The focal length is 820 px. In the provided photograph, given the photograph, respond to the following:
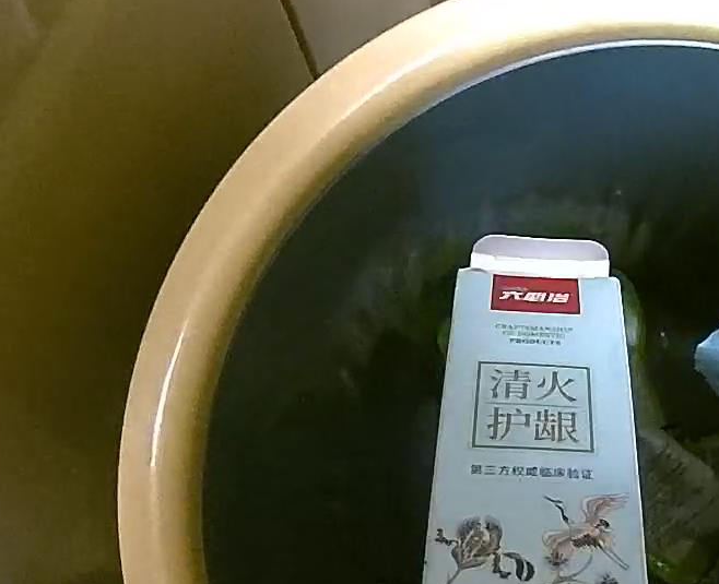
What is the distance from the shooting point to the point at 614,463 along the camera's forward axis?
0.135 meters

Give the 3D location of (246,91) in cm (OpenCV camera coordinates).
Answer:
(-3.6, -6.1, 24.2)

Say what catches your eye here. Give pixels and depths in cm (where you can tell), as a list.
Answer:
- pale blue toothpaste box (533,511): 13.0 cm
- round cream-rimmed trash bin (178,380)

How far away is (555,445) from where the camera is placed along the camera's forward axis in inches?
5.49

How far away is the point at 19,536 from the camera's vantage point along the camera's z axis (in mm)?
231

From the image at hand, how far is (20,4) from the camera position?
0.467 feet

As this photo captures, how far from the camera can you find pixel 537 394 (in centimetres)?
14.9

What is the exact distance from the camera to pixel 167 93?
20.7 cm

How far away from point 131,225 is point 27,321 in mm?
41

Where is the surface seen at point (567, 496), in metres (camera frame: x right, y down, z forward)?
(0.035, 0.035, 0.131)

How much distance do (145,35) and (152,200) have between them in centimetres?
5.4

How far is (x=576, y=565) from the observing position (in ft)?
0.396

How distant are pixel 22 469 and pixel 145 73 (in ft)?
0.381

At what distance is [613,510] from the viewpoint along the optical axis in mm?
128
